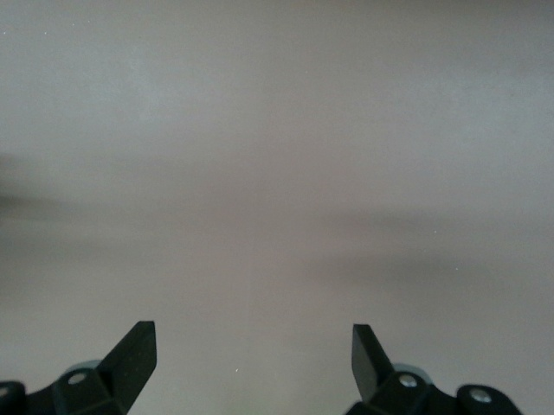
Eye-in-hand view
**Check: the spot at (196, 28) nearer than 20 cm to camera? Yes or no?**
No.

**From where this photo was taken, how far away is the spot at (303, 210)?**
I'd estimate 54.6 cm.

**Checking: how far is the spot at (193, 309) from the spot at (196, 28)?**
My estimate is 45.1 cm.

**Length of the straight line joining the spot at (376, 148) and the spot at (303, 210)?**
Estimated: 15.1 cm.

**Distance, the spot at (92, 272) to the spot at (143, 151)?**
Approximately 22.8 cm.

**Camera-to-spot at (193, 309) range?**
That's 58.1 cm.

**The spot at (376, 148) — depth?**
About 52.6 cm.

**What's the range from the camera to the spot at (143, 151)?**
The camera is 52.4 cm from the spot at (143, 151).

